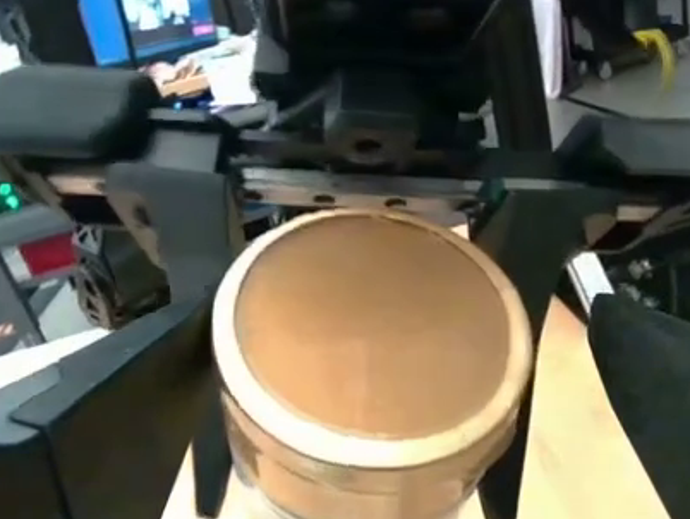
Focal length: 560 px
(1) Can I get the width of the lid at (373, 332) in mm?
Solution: 59
